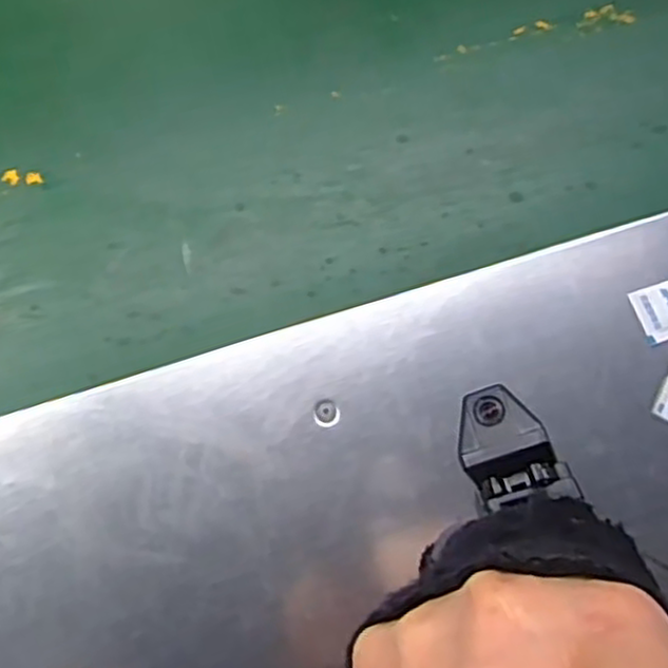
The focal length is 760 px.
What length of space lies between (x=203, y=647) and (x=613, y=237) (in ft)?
1.18

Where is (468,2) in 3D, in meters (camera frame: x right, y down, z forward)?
(0.102, -0.254, 0.572)

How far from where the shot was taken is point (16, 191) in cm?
51.5

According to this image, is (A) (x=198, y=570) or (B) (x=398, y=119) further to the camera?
(B) (x=398, y=119)

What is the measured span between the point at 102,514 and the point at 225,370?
10.9 cm

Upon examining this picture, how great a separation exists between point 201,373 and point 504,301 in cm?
19.6

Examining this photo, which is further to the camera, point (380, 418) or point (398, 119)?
point (398, 119)

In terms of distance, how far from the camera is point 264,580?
0.44 meters

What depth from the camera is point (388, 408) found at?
0.47 metres

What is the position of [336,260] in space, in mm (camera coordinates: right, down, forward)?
(1, -51, 518)

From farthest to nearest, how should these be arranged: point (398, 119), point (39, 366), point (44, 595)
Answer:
point (398, 119), point (39, 366), point (44, 595)

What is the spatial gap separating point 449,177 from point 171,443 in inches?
10.36

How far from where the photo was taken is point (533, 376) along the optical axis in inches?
18.85

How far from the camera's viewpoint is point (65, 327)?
1.620ft

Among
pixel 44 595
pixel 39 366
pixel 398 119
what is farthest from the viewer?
pixel 398 119

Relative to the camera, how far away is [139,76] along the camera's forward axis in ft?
1.81

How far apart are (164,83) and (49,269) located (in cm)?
16.3

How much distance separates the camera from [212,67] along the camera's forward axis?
1.805ft

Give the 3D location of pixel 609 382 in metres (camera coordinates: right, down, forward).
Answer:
(0.170, 0.030, 0.478)

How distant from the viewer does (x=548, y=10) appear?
571 mm

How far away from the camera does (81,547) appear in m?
0.44

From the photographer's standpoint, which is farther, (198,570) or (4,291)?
(4,291)

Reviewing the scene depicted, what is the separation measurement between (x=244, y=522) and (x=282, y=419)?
6.4 centimetres
